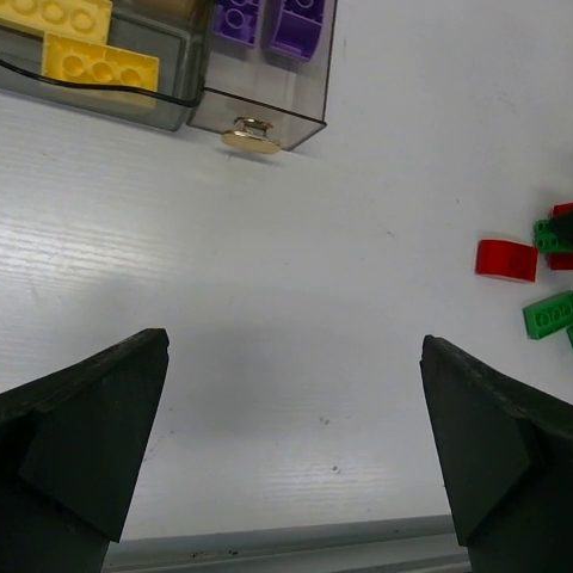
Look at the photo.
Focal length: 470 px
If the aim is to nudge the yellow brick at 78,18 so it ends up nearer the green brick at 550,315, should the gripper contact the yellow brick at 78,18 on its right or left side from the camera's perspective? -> Left.
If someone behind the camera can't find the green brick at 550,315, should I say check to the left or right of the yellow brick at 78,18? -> Right.
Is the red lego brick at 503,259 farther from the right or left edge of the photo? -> Left.
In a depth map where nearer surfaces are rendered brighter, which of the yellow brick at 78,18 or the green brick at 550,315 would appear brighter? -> The yellow brick.
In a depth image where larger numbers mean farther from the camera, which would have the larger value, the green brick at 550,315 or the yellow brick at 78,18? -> The green brick.
